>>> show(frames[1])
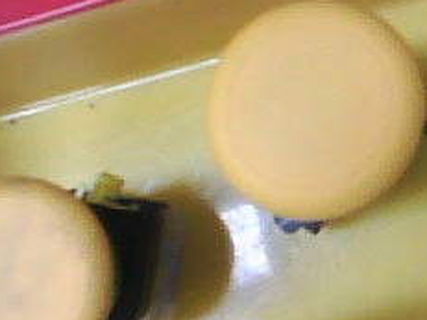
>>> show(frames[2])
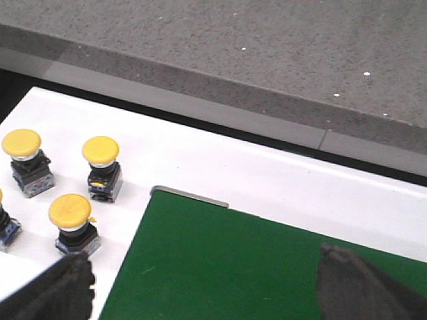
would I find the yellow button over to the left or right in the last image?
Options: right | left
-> left
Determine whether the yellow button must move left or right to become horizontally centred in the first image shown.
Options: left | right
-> left
